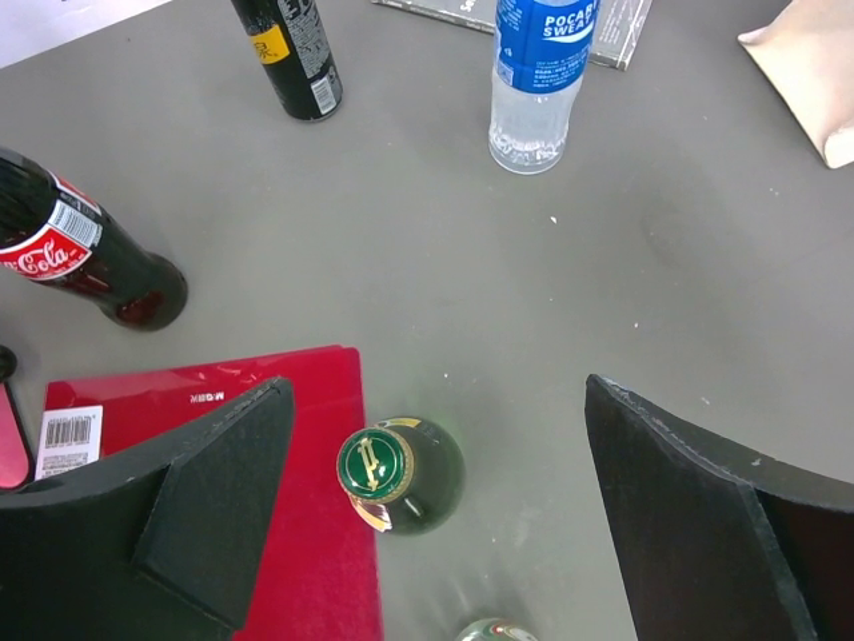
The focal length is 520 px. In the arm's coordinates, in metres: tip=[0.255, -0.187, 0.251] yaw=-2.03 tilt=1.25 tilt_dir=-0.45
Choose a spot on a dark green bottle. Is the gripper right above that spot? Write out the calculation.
Dark green bottle: pixel (402, 473)
Spot straight below the gripper: (454, 470)
Offset right in the image ≈ -0.015 m
Offset up in the image ≈ -0.019 m
Image right, in the arm's axes = (cos(yaw), sin(yaw)) = (cos(-2.03), sin(-2.03)) = (-0.443, -0.896)
Image up, in the arm's axes = (-sin(yaw), cos(yaw)) = (0.896, -0.443)
Move = offset right × image right + offset up × image up = -0.015 × (-0.443, -0.896) + (-0.019) × (0.896, -0.443) = (-0.010, 0.022) m
Goal = tip + move = (0.255, -0.187) + (-0.010, 0.022) = (0.245, -0.165) m
Distance to move = √((-0.010)² + 0.022²) = 0.024 m
Lined up (within 0.02 m)? 0.024 ≥ 0.02, so no
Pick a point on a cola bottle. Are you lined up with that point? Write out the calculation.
Cola bottle: pixel (80, 261)
Spot straight below the gripper: (454, 470)
Offset right in the image ≈ -0.218 m
Offset up in the image ≈ 0.110 m
Image right, in the arm's axes = (cos(yaw), sin(yaw)) = (cos(-2.03), sin(-2.03)) = (-0.443, -0.896)
Image up, in the arm's axes = (-sin(yaw), cos(yaw)) = (0.896, -0.443)
Move = offset right × image right + offset up × image up = -0.218 × (-0.443, -0.896) + 0.110 × (0.896, -0.443) = (0.195, 0.147) m
Goal = tip + move = (0.255, -0.187) + (0.195, 0.147) = (0.450, -0.040) m
Distance to move = √(0.195² + 0.147²) = 0.244 m
Lined up (within 0.02 m)? 0.244 ≥ 0.02, so no
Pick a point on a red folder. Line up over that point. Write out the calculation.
Red folder: pixel (135, 393)
Spot straight below the gripper: (454, 470)
Offset right in the image ≈ -0.239 m
Offset up in the image ≈ 0.056 m
Image right, in the arm's axes = (cos(yaw), sin(yaw)) = (cos(-2.03), sin(-2.03)) = (-0.443, -0.896)
Image up, in the arm's axes = (-sin(yaw), cos(yaw)) = (0.896, -0.443)
Move = offset right × image right + offset up × image up = -0.239 × (-0.443, -0.896) + 0.056 × (0.896, -0.443) = (0.156, 0.189) m
Goal = tip + move = (0.255, -0.187) + (0.156, 0.189) = (0.411, 0.002) m
Distance to move = √(0.156² + 0.189²) = 0.245 m
Lined up before the move (within 0.02 m)? 0.245 ≥ 0.02, so no
